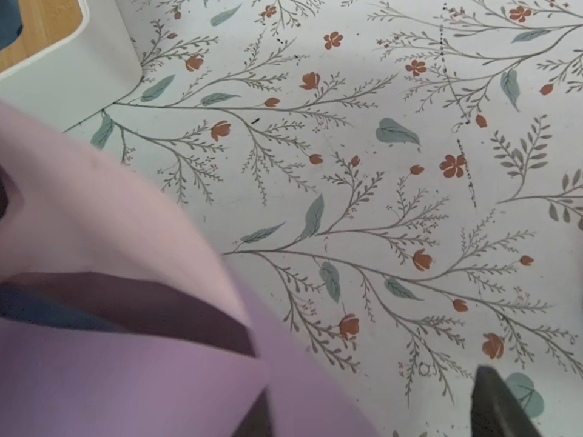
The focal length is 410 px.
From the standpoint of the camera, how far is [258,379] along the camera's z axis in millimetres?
131

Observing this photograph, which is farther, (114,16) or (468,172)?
(114,16)

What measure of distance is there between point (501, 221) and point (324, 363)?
0.126 metres

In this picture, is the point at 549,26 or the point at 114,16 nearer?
the point at 549,26

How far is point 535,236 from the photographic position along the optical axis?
0.213m

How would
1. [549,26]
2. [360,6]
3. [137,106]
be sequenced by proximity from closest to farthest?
[549,26] → [360,6] → [137,106]

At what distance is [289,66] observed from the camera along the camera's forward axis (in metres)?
0.320

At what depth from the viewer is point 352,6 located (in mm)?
322

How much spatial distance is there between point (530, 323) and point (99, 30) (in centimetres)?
34.2

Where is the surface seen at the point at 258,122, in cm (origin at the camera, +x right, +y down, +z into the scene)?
(-2.2, -6.8, 31.0)

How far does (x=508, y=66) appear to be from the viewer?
254mm

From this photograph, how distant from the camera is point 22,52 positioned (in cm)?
32.1

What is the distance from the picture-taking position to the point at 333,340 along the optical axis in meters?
0.238

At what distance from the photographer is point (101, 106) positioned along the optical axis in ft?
1.186

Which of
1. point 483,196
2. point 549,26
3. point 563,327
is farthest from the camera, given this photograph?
point 549,26

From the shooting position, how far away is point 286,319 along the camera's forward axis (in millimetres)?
252

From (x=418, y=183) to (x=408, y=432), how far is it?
128 mm

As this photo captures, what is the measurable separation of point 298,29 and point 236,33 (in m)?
0.055

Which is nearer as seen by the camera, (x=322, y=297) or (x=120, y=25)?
(x=322, y=297)

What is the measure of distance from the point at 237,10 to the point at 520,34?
242 mm

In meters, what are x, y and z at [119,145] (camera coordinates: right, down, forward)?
(-0.125, -0.055, 0.345)

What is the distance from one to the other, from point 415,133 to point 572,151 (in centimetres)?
10.1

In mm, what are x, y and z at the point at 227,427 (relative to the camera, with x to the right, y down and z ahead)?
(-16, 56, 135)
